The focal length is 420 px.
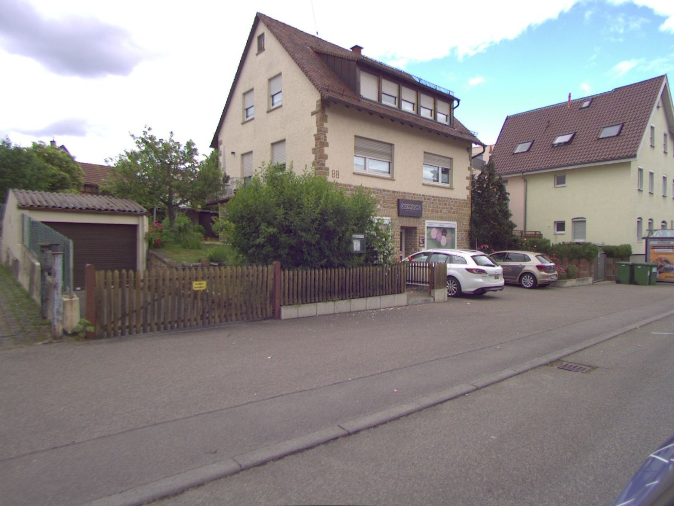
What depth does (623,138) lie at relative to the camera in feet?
84.8

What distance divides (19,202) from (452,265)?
1298 centimetres

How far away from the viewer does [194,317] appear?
720 centimetres

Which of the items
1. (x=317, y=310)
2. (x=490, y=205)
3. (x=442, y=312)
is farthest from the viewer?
(x=490, y=205)

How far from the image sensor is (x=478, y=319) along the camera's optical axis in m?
9.17

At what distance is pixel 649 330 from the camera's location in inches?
343

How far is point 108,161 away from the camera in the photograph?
1594cm

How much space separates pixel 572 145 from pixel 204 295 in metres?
28.7

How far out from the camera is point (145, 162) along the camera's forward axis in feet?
55.0

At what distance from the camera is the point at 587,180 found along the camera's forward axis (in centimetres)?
2703

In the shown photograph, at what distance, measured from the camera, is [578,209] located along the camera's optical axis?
27490 mm

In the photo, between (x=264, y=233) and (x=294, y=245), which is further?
(x=294, y=245)

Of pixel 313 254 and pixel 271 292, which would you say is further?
pixel 313 254

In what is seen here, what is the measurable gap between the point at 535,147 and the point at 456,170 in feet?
42.9

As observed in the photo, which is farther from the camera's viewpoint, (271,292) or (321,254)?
(321,254)

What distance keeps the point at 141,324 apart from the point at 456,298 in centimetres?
874

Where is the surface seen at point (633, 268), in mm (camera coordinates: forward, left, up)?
(20704, -14411, -737)

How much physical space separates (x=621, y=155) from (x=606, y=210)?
321 cm

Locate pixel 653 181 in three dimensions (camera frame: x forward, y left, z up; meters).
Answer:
(27.15, -20.23, 4.36)

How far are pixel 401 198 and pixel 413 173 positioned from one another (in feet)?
5.07

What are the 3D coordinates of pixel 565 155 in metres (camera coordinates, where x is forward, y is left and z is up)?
(28.04, -15.13, 6.24)

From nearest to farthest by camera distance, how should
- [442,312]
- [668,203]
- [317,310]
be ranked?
[317,310]
[442,312]
[668,203]

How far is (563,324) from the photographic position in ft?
29.0
